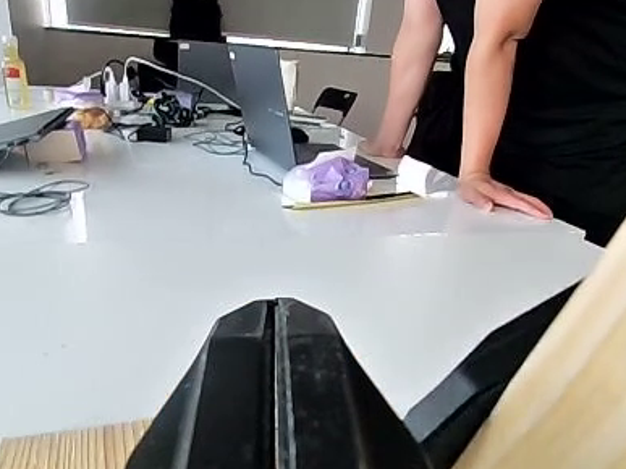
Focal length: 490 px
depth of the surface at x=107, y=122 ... 124.7 centimetres
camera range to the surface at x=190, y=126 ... 142.4 centimetres
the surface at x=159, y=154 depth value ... 105.4 centimetres
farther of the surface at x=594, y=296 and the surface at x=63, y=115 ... the surface at x=63, y=115
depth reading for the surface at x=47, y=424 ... 29.2 centimetres
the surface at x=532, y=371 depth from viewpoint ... 9.2 centimetres
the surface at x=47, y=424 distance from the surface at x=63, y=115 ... 81.8 centimetres
